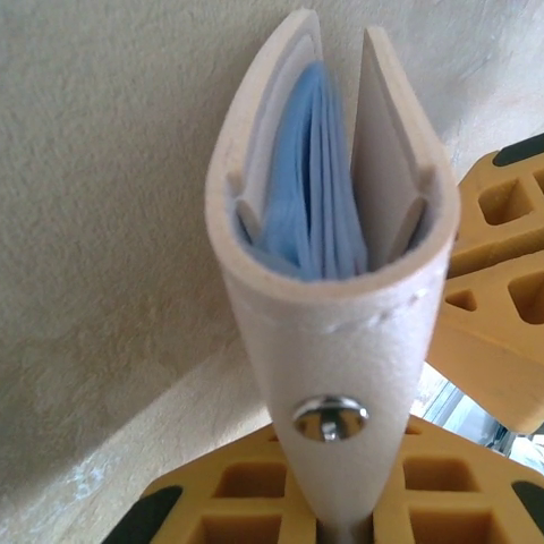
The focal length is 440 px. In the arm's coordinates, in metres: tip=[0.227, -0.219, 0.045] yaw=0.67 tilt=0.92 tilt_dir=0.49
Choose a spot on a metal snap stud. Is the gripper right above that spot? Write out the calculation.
Metal snap stud: at (330, 417)
Where the gripper would land: (238, 359)
Error right in the picture ≈ -0.025 m (as if seen from straight overhead; perspective puts the point's pixel right of the landing spot)
Error up in the picture ≈ 0.043 m (as if seen from straight overhead; perspective puts the point's pixel below the landing spot)
Picture right, in the arm's axes = (cos(yaw), sin(yaw)) = (cos(0.67), sin(0.67)) = (0.784, 0.621)
Picture up, in the arm's axes = (-sin(yaw), cos(yaw)) = (-0.621, 0.784)
Move = error right × picture right + error up × picture up = -0.025 × (0.784, 0.621) + 0.043 × (-0.621, 0.784) = (-0.046, 0.018) m
Target = tip + move = (0.227, -0.219) + (-0.046, 0.018) = (0.181, -0.201) m
Length of the move = √((-0.046)² + 0.018²) = 0.049 m
Lined up (within 0.02 m)? 0.049 ≥ 0.02, so no
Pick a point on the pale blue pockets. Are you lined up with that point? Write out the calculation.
Pale blue pockets: at (309, 192)
Where the gripper would land: (238, 359)
Error right in the picture ≈ -0.004 m
Error up in the picture ≈ 0.054 m
Picture right, in the arm's axes = (cos(yaw), sin(yaw)) = (cos(0.67), sin(0.67)) = (0.784, 0.621)
Picture up, in the arm's axes = (-sin(yaw), cos(yaw)) = (-0.621, 0.784)
Move = error right × picture right + error up × picture up = -0.004 × (0.784, 0.621) + 0.054 × (-0.621, 0.784) = (-0.037, 0.040) m
Target = tip + move = (0.227, -0.219) + (-0.037, 0.040) = (0.190, -0.179) m
Length of the move = √((-0.037)² + 0.040²) = 0.054 m
Lined up (within 0.02 m)? 0.054 ≥ 0.02, so no
